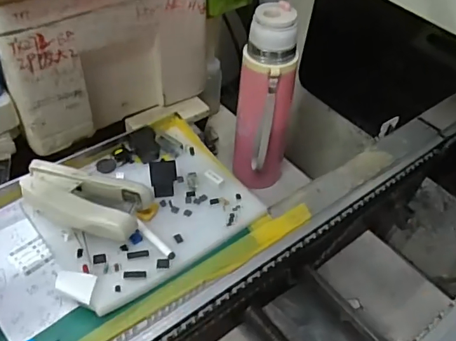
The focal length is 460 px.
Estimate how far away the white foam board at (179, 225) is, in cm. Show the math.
Edges: (55, 286), (232, 174)
Physical size ≈ 20.2 cm
Size in pixels = √((232 − 55)² + (286 − 174)²) = 209 px
Depth = focal length × physical size / size in pixels = 460 × 20.2 / 209 = 44.5 cm
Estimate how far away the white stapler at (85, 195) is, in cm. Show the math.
Edges: (25, 175), (147, 208)
Physical size ≈ 11.6 cm
Size in pixels = √((147 − 25)² + (208 − 175)²) = 126 px
Depth = focal length × physical size / size in pixels = 460 × 11.6 / 126 = 42.3 cm
